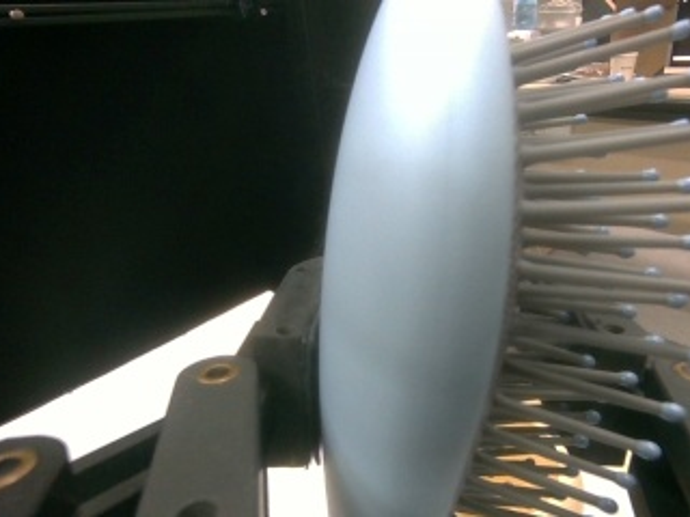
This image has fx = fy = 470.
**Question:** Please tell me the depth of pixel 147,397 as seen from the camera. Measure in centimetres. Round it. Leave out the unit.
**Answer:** 49

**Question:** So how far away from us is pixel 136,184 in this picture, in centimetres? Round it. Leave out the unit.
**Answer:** 120

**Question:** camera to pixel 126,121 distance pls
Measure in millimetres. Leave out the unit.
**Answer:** 1148

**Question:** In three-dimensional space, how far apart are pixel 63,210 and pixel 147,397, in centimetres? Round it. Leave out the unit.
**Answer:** 79

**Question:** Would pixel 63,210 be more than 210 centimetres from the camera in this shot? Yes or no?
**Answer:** No

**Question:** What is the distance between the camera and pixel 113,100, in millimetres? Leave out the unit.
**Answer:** 1120

